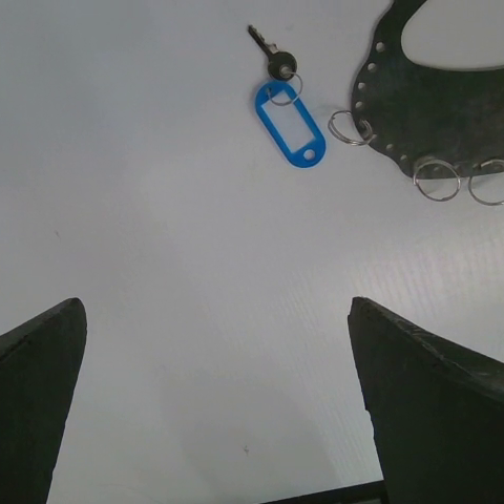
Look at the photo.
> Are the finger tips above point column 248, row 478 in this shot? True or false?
true
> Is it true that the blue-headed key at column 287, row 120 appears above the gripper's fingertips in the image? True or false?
true
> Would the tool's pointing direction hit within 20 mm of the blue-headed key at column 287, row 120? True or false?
false
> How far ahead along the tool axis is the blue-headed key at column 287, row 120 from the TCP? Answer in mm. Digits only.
123
